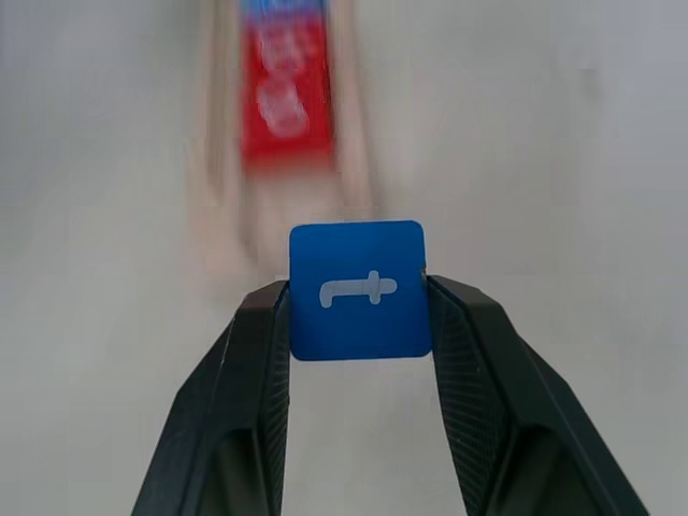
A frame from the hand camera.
In this photo, of the point at <291, 169> and the point at <348, 246>, the more distant one is the point at <291, 169>.
In this photo, of the point at <419, 356> and the point at <260, 29>, the more distant one is the point at <260, 29>.
In this photo, of the point at <376, 358> and the point at <216, 124>, the more distant one is the point at <216, 124>.
